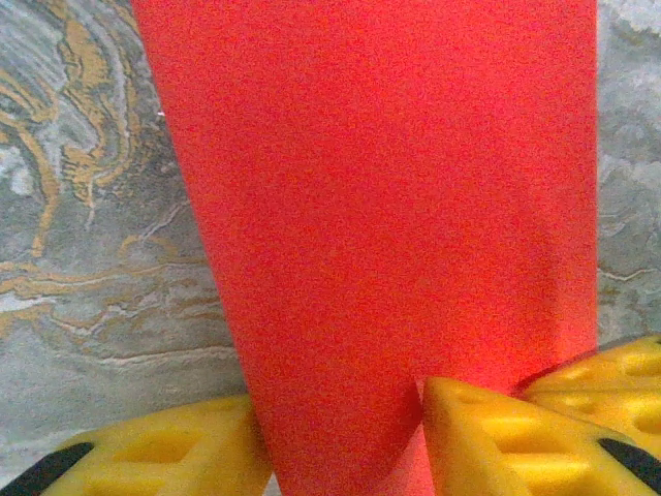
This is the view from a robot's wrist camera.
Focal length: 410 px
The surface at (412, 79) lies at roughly 7.7 cm from the camera.
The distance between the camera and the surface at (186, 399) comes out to 8.4 cm.
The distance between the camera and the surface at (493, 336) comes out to 9.7 cm.
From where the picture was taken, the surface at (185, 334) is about 8.0 cm away.
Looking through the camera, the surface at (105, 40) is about 6.5 cm away.
